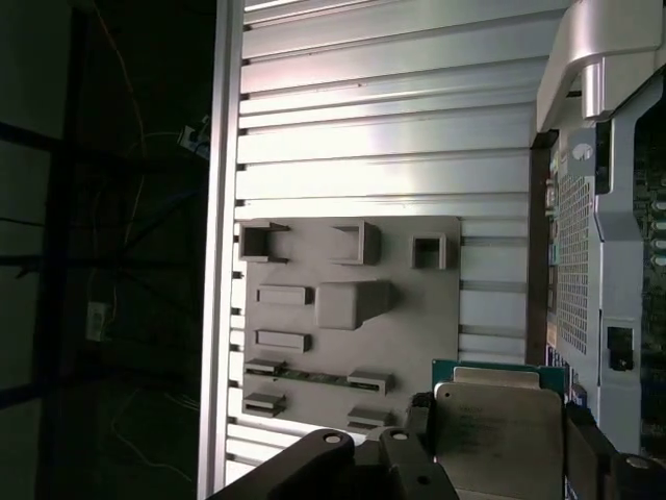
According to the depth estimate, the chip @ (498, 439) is 150 mm from the camera.
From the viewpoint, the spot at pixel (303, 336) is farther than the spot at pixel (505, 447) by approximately 221 mm.
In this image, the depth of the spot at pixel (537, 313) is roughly 312 mm.
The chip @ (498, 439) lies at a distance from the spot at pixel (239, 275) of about 314 mm.
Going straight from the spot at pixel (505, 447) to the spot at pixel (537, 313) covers 190 mm.
